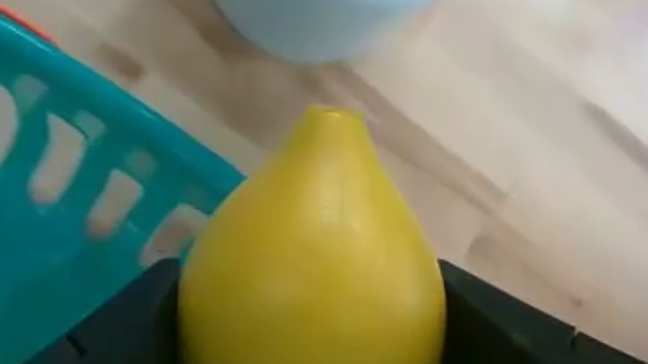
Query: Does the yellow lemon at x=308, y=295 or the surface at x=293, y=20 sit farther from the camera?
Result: surface at x=293, y=20
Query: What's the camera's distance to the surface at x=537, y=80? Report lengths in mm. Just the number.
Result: 318
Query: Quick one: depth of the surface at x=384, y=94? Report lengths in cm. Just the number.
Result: 28.5
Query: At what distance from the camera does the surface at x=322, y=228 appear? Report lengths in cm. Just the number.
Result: 8.3
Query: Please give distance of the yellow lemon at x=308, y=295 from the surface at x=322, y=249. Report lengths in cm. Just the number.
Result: 0.7
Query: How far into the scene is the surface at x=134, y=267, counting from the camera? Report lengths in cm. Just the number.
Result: 23.5
